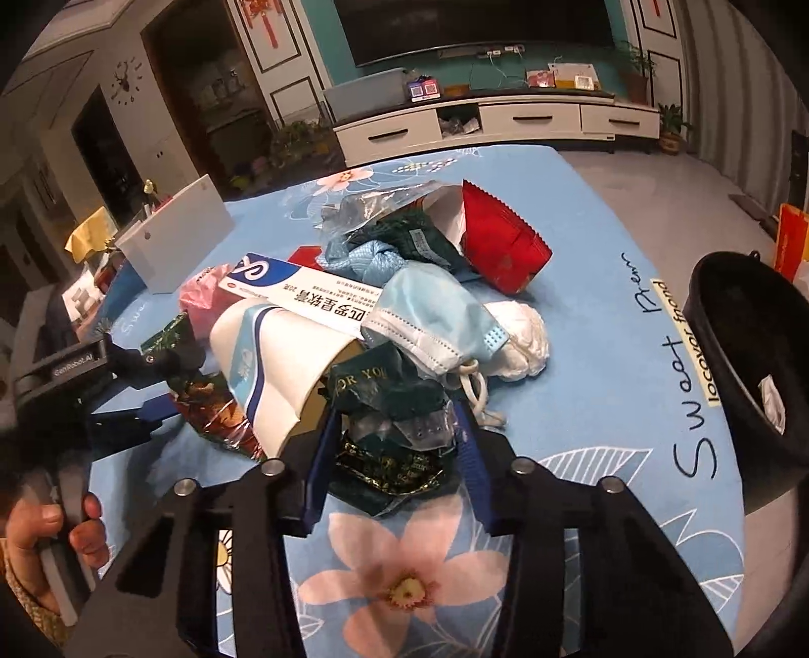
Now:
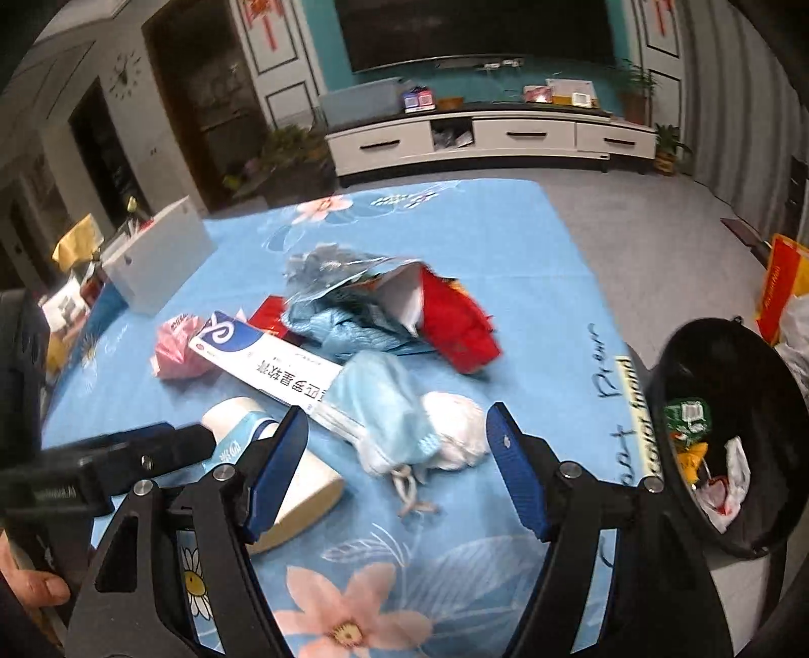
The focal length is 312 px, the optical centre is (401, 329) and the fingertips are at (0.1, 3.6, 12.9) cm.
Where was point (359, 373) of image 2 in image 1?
[413, 275]
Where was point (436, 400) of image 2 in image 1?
[492, 304]
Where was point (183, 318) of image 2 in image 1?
[210, 269]
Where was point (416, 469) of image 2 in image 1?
[481, 370]
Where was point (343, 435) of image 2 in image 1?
[398, 342]
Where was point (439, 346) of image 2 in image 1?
[483, 269]
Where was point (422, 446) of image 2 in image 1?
[487, 341]
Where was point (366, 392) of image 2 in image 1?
[423, 290]
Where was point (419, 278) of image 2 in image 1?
[460, 200]
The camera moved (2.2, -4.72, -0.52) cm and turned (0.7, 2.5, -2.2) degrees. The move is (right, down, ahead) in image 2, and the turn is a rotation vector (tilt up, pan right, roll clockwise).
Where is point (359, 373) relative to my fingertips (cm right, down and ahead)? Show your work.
Same point in image 1: (413, 275)
Lens distortion: small
Corrected for the turn = (413, 275) rotated by (-0.7, -2.5, 2.2) degrees = (401, 279)
Parallax in y = 279 − 373 = -94 px
Pixels from centre = 279 − 329 = -50 px
Depth = (focal length × move down − pixels from centre × move ahead) ÷ parallax = (312 × (-4.72) − (-50) × (-0.52)) ÷ (-94) = (-1472.64 − 26) ÷ (-94) = -1498.64 ÷ (-94) = 15.9 cm
Right of the camera = (x − centre x) × depth ÷ focal length = (359 − 401) × 15.9 ÷ 312 = -2.1 cm
Down from the camera = (y − centre y) × depth ÷ focal length = (373 − 329) × 15.9 ÷ 312 = 2.2 cm
Offset = (right, down, depth) − fingertips = (-2.1, 2.2, 15.9) − (0.1, 3.6, 12.9) = (-2.2, -1.4, 3.0) cm
Between the fingers? no
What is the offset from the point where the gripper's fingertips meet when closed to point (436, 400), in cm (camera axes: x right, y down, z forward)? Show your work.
Same point in image 1: (492, 304)
Lens distortion: small
Corrected for the turn = (492, 304) rotated by (-0.7, -2.5, 2.2) degrees = (478, 311)
Parallax in y = 311 − 400 = -89 px
Pixels from centre = 311 − 329 = -18 px
Depth = (focal length × move down − pixels from centre × move ahead) ÷ parallax = (312 × (-4.72) − (-18) × (-0.52)) ÷ (-89) = (-1472.64 − 9.36) ÷ (-89) = -1482 ÷ (-89) = 16.7 cm
Right of the camera = (x − centre x) × depth ÷ focal length = (436 − 401) × 16.7 ÷ 312 = 1.9 cm
Down from the camera = (y − centre y) × depth ÷ focal length = (400 − 329) × 16.7 ÷ 312 = 3.8 cm
Offset = (right, down, depth) − fingertips = (1.9, 3.8, 16.7) − (0.1, 3.6, 12.9) = (1.8, 0.2, 3.8) cm
Between the fingers? no
